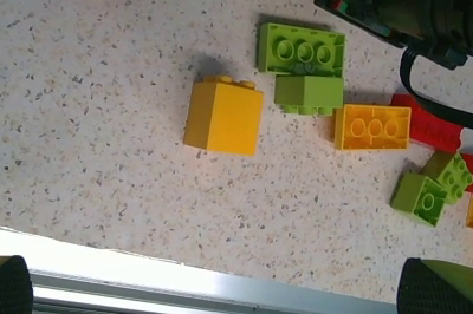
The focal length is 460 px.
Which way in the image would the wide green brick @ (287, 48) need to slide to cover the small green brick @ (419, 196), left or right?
Right.
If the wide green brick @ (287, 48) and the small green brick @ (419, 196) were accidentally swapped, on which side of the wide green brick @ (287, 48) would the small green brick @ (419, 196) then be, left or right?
Left.
